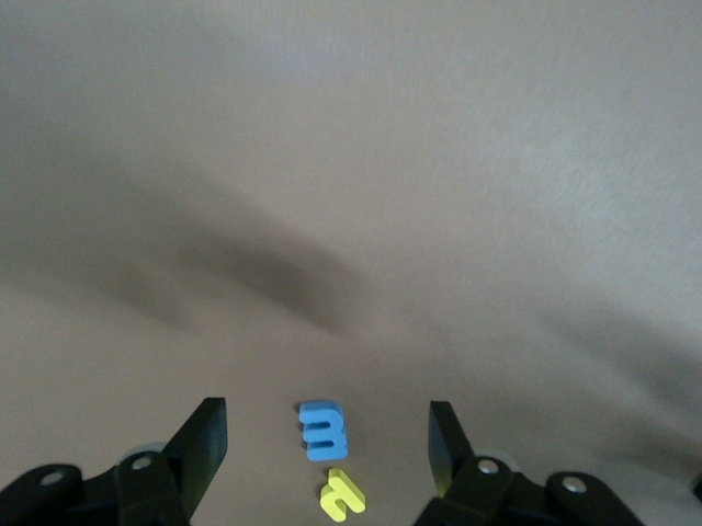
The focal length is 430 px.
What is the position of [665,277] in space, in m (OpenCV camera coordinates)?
(0.158, 0.005, 0.214)

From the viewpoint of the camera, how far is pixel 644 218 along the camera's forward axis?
20.2 cm

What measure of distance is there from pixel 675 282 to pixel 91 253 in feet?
0.958

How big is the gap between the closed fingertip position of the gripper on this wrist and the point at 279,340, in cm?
7.1

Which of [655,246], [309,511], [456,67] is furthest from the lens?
[309,511]

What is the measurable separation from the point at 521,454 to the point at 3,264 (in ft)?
0.986

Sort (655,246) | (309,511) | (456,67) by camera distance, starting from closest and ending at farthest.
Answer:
(456,67) → (655,246) → (309,511)

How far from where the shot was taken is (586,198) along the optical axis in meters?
0.198

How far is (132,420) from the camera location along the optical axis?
24.3 centimetres

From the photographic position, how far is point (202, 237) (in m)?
0.204

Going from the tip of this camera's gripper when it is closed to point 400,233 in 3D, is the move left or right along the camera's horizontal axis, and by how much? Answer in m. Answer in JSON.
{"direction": "right", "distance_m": 0.033}

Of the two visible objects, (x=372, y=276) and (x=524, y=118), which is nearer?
(x=524, y=118)

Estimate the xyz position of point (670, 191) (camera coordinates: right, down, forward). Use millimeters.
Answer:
(148, -36, 197)

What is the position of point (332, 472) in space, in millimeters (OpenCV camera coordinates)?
(-13, 124, 256)

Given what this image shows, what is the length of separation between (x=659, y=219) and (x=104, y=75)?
10.21 inches

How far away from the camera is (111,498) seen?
105 millimetres

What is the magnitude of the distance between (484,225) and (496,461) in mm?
119

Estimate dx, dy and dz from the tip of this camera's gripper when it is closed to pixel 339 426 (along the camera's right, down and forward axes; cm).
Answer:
(0.2, 2.7, 7.4)

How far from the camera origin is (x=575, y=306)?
0.718 feet

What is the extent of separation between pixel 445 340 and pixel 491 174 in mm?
88

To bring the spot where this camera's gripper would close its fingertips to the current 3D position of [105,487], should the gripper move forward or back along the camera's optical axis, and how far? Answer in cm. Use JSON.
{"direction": "back", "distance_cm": 5.4}

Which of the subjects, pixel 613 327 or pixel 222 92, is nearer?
pixel 222 92

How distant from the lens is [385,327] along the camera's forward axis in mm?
223

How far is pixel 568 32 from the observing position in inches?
6.82

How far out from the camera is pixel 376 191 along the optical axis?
0.197 m

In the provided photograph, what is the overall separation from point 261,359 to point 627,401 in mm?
209

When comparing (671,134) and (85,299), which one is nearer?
(671,134)
